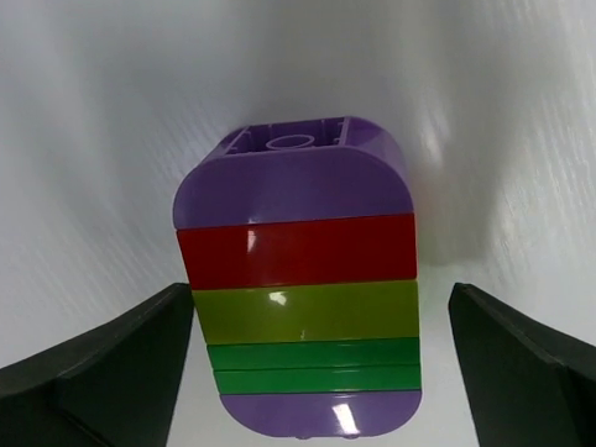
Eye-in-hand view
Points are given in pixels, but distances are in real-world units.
Straight-line distance, point (398,174) to point (20,224)? Tell me briefly. -> Best guess: 5.3 in.
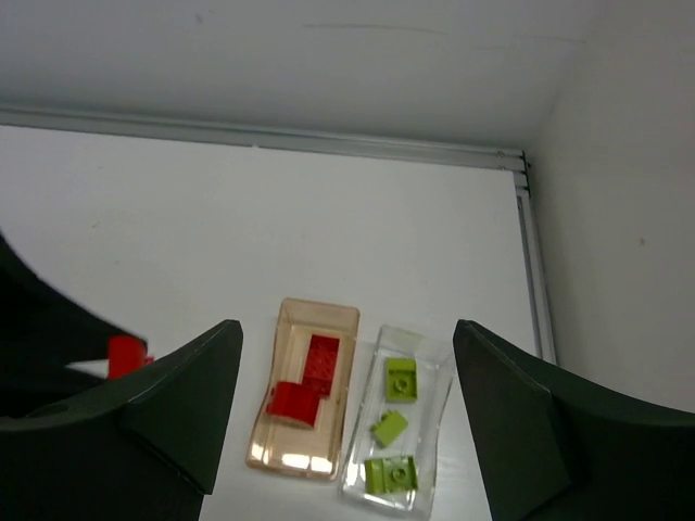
Straight-line distance, point (593,218) to point (375,408)? Tell me briefly. -> Best guess: 12.6 in.
